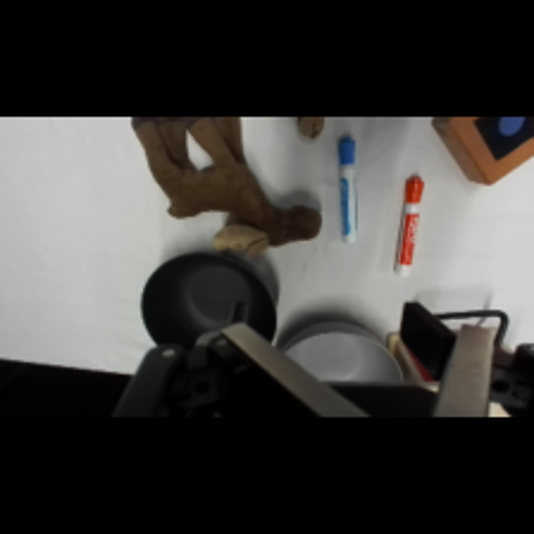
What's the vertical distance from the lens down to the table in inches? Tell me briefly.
The camera is at 14.6 inches.
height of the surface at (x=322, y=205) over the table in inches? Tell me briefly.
It's 0.0 inches up.
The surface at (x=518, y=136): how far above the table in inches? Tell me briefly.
It's 1.5 inches up.
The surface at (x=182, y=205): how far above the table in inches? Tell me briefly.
Its height is 1.6 inches.
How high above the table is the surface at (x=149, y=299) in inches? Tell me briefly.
It's 2.2 inches up.
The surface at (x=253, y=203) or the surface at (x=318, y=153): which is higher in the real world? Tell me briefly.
The surface at (x=253, y=203) is higher.
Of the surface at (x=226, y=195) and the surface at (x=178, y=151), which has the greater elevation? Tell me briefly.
The surface at (x=226, y=195) is higher.
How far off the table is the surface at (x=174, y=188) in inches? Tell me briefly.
Its height is 1.7 inches.
